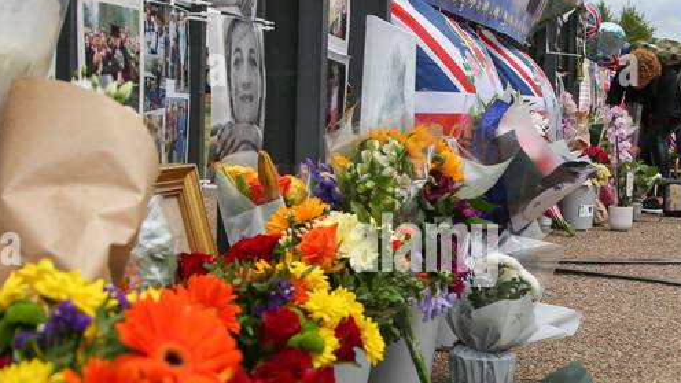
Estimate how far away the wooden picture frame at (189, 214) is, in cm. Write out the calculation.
Opposite edges: (169, 164), (210, 254)
Real size ~ 30.0 cm
Apparent size = sqrt((210 - 169)**2 + (254 - 164)**2) = 99 px
Focal length ~ 1110 px
Distance = focal length * real size / apparent size = 1110 * 30.0 / 99 = 336.4 cm
